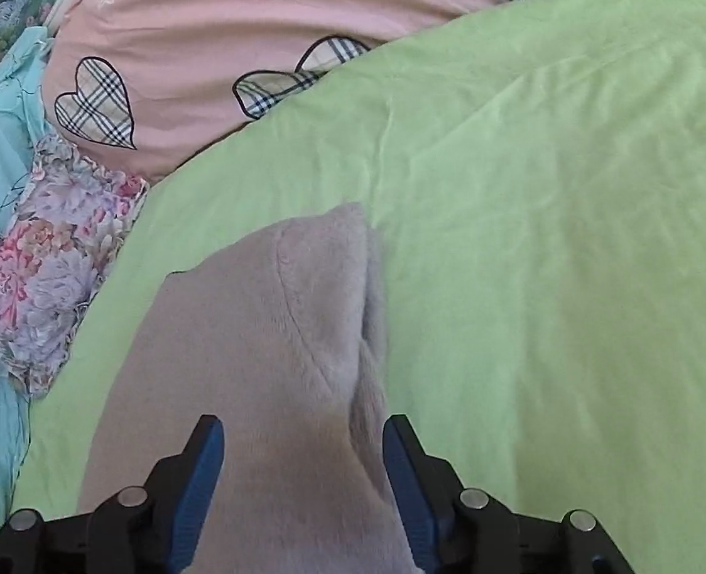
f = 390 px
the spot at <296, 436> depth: 14.2 centimeters
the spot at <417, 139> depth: 31.1 centimeters
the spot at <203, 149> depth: 54.3 centimeters
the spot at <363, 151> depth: 33.5 centimeters
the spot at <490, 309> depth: 20.7 centimeters
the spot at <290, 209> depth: 34.3 centimeters
